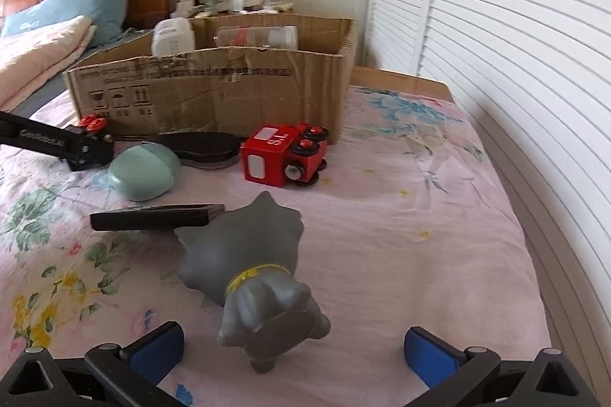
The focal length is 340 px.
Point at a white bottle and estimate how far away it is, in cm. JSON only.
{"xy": [173, 33], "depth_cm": 27.5}
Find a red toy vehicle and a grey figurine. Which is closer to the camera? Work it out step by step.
Red toy vehicle: pixel (280, 154), depth ≈ 21.1 cm
Grey figurine: pixel (239, 259), depth ≈ 12.9 cm
Comparison: 12.9 < 21.1
Answer: grey figurine
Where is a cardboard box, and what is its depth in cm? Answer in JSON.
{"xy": [229, 89], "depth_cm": 23.5}
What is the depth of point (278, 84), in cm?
22.6
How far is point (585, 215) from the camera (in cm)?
26.0
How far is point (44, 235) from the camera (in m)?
0.196
